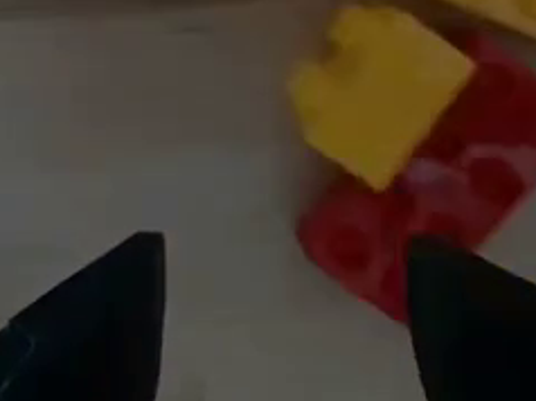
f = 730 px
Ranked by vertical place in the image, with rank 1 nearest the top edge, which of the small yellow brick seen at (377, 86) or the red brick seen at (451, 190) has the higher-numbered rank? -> The red brick
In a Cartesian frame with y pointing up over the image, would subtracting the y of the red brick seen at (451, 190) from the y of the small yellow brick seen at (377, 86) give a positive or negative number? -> Positive
